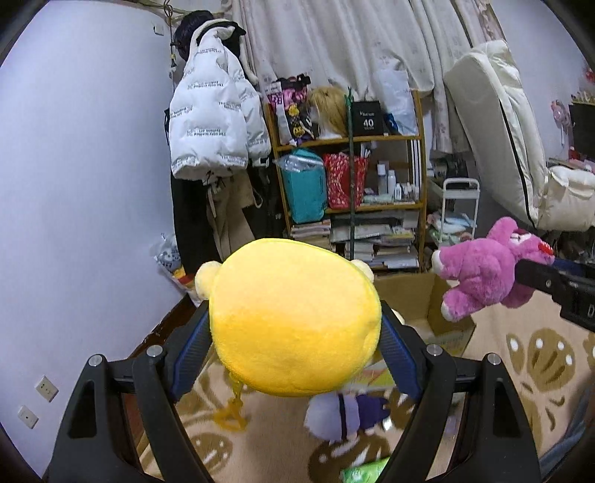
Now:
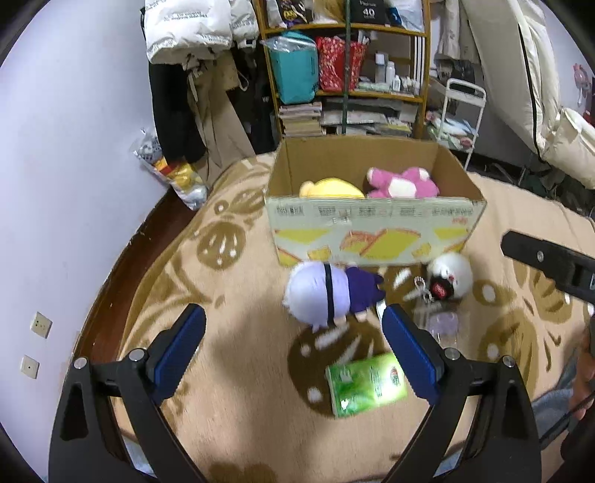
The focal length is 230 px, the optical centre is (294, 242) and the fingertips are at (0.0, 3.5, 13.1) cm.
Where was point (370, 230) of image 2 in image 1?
[377, 367]
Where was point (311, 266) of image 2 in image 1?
[326, 396]
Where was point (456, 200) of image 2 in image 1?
[448, 334]
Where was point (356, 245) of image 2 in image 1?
[364, 378]
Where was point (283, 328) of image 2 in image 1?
[303, 443]
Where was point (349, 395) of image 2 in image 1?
out of view
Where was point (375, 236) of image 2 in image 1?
[381, 371]
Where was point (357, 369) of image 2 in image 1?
[366, 469]
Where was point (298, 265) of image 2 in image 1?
[315, 395]
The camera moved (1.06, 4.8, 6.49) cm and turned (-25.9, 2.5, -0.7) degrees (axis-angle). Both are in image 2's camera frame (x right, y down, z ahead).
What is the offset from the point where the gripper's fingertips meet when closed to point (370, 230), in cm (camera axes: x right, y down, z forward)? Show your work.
Match in image 1: (377, 367)
Lens distortion: too large to triangulate
Depth ≈ 23.0 cm
Right of the camera ≈ 7.9 cm
Down from the camera ≈ -1.2 cm
Offset = (right, down, depth) - fingertips = (7.9, -1.2, 23.0) - (0.0, 3.5, 13.1) = (7.9, -4.7, 9.9) cm
Would the fingertips close on that exact spot? no
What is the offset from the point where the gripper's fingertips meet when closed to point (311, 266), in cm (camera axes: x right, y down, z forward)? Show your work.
Match in image 1: (326, 396)
Lens distortion: too large to triangulate
Depth ≈ 24.9 cm
Right of the camera = (x - centre x) · depth / focal length = (311 - 294) · 24.9 / 230 = 1.8 cm
Down from the camera = (y - centre y) · depth / focal length = (266 - 242) · 24.9 / 230 = 2.6 cm
Offset = (right, down, depth) - fingertips = (1.8, 2.6, 24.9) - (0.0, 3.5, 13.1) = (1.8, -0.9, 11.8) cm
Would the fingertips close on that exact spot? no
